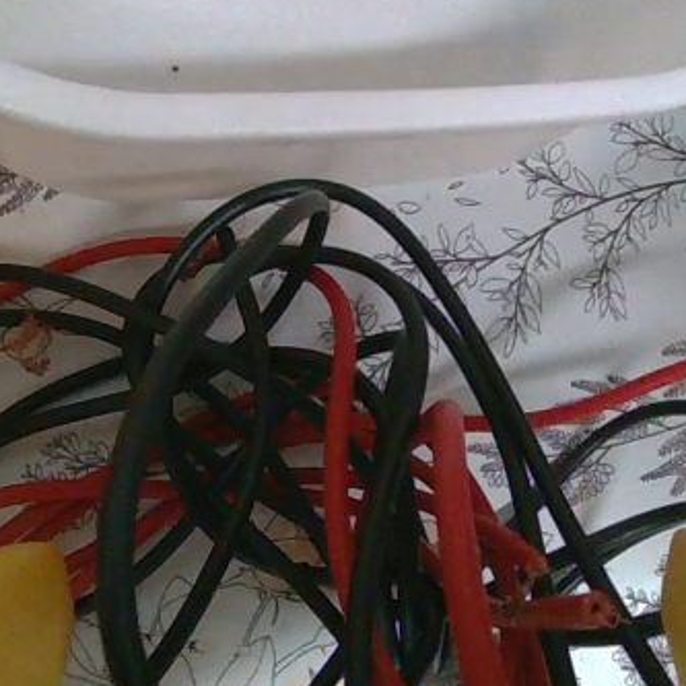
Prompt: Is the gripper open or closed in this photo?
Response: Open, with fingers wide apart

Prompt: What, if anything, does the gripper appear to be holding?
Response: It doesn't appear to be holding anything between its fingers.

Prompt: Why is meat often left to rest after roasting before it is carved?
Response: Resting helps the meat keep more of its juices when it is cut.

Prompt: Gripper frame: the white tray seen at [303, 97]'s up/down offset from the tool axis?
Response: Up by 0.048 m.

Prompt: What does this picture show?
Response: A tangle of black and red cables lies on a white surface with a leafy line-drawn pattern, in front of a white container, with yellow gripper fingertips at the lower edges.

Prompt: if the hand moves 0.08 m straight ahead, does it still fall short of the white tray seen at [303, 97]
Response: No.

